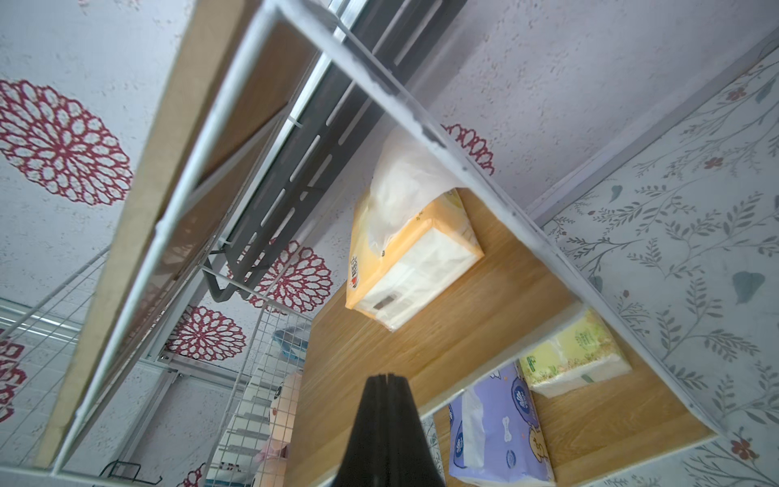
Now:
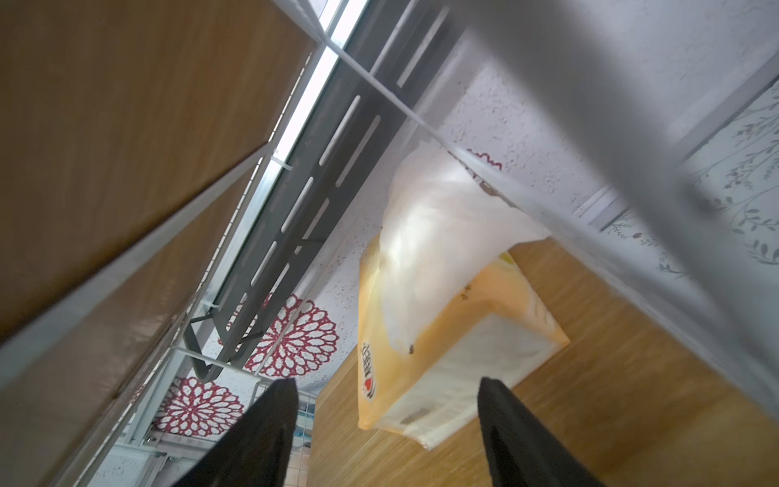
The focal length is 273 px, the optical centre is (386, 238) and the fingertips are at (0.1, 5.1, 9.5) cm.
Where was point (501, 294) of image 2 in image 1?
[441, 217]
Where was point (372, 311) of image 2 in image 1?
[360, 234]
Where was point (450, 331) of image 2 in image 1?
[407, 241]
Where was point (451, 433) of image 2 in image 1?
[407, 319]
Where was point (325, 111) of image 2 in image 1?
[332, 79]
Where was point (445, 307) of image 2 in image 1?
[406, 225]
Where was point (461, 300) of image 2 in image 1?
[416, 220]
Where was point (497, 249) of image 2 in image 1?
[442, 190]
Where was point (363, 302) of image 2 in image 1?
[355, 231]
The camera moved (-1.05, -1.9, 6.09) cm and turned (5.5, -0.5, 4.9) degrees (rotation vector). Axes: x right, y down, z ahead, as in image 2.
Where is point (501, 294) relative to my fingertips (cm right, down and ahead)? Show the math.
In image 1: (441, 217)
Lens distortion: small
With the camera's turn undone = (441, 217) rotated by (-5.5, 0.5, -4.9) degrees = (442, 238)
Disparity in x = 442 - 501 = -59 px
Pixels from centre = 442 - 386 = 56 px
Depth = (focal length · move right - pixels from centre · move ahead) / disparity = (273 · (-1.05) - 56 · 6.09) / (-59) = (-286.65 - 341.04) / (-59) = -627.69 / (-59) = 10.6 cm
Right of the camera ≈ 4.5 cm
Down from the camera ≈ 2.0 cm
Offset = (right, down, depth) - fingertips = (4.5, 2.0, 10.6) - (0.1, 5.1, 9.5) = (4.4, -3.1, 1.1) cm
Between the fingers? no
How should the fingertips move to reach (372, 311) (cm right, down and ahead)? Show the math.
In image 1: (360, 234)
Lens distortion: small, but non-square pixels can throw off triangulation
Depth ≈ 16.3 cm
Right of the camera ≈ -0.8 cm
Down from the camera ≈ 4.0 cm
Offset = (right, down, depth) - fingertips = (-0.8, 4.0, 16.3) - (0.1, 5.1, 9.5) = (-0.9, -1.1, 6.8) cm
Between the fingers? no
